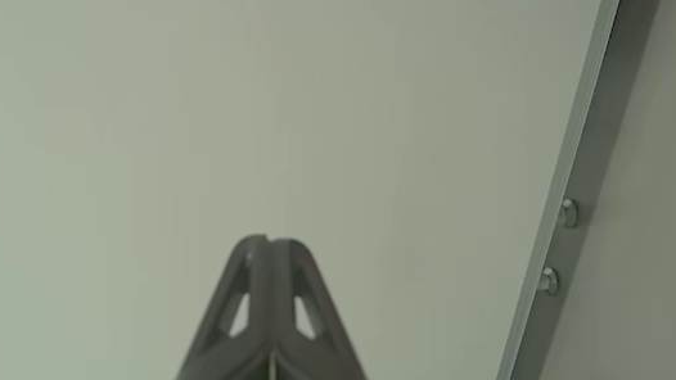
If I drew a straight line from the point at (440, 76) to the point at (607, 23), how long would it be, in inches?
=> Estimated: 7.0 inches.
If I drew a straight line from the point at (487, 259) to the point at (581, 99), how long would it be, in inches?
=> Estimated: 8.5 inches.
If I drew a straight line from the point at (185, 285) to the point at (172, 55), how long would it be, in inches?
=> Estimated: 10.9 inches.
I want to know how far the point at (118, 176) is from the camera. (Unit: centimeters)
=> The depth is 65.4 centimeters.
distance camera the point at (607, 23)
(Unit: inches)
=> It's 27.1 inches away.
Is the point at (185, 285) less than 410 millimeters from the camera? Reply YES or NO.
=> NO
